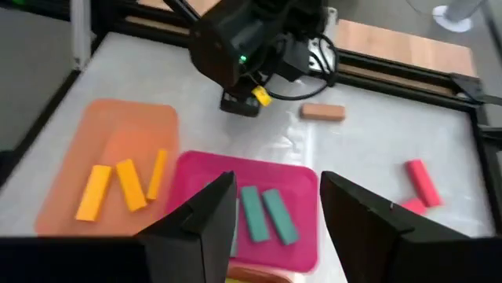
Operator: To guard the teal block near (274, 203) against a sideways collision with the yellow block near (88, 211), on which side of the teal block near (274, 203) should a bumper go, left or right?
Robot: left
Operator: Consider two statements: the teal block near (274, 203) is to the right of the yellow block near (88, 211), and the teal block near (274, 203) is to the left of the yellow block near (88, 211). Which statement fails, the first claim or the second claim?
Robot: the second claim
